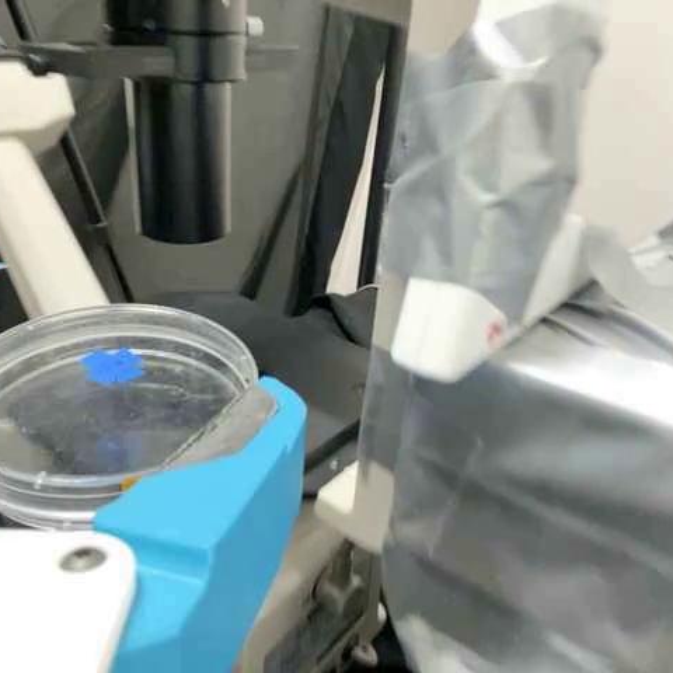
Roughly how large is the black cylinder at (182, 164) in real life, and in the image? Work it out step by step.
Physical span ≈ 7.0 cm
Edges: (182, 83), (182, 243)
Span in pixels = 243 − 83 = 160 px
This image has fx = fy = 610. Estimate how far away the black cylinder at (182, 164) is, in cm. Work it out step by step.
Distance from the camera = focal length × physical span / span in pixels = 610 × 7.0 / 160 = 26.7 cm
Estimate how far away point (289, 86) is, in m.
1.02
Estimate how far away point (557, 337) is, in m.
0.19
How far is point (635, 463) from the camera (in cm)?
16.4
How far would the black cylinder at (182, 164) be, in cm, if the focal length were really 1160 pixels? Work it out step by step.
Distance from the camera = focal length × physical span / span in pixels = 1160 × 7.0 / 160 = 50.8 cm
